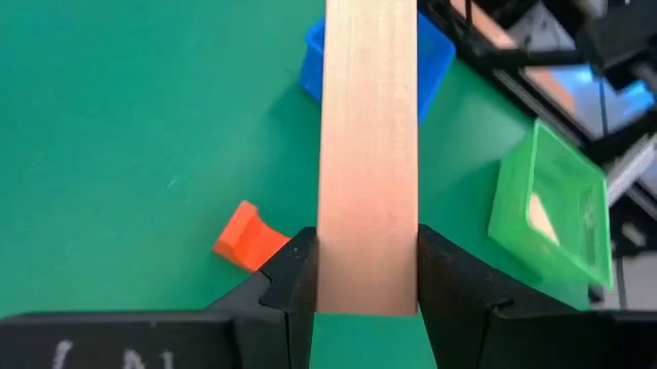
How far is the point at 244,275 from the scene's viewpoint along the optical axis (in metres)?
0.216

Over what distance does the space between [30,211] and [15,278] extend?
0.035 meters

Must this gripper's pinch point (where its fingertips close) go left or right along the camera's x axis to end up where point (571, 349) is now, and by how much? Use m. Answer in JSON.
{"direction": "right", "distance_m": 0.020}

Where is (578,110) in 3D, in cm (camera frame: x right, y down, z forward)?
(41.7, -13.1, 55.5)

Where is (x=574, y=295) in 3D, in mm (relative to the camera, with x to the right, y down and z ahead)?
(264, 118, 357)

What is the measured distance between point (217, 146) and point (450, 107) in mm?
280

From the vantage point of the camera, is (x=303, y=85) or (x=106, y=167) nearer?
(x=106, y=167)

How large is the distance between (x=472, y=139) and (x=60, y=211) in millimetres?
387

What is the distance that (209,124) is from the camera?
246mm

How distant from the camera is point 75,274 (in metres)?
0.176

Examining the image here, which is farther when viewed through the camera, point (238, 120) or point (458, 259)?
point (238, 120)

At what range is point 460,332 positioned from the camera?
0.227 feet

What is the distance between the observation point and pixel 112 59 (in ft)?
0.756

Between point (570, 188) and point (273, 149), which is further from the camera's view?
point (570, 188)

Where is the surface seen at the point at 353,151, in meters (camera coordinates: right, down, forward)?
(0.007, -0.011, 0.098)

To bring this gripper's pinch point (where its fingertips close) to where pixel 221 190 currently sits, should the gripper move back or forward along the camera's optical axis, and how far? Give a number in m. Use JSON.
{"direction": "forward", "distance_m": 0.121}

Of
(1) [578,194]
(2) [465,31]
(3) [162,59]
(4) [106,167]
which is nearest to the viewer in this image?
(4) [106,167]

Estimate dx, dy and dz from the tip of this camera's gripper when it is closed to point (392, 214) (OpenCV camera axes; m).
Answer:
(0.007, -0.011, -0.015)

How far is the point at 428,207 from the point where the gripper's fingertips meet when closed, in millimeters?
223

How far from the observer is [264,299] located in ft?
0.200

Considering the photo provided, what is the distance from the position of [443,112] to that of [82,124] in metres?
0.342

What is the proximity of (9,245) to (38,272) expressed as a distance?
0.020m

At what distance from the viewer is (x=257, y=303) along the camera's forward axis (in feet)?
0.196

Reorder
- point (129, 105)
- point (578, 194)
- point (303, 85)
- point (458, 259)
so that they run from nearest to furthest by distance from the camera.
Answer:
1. point (458, 259)
2. point (129, 105)
3. point (303, 85)
4. point (578, 194)

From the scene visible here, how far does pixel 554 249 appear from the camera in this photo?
292 millimetres

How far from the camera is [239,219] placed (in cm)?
20.0

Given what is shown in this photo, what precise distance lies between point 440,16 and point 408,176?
431mm
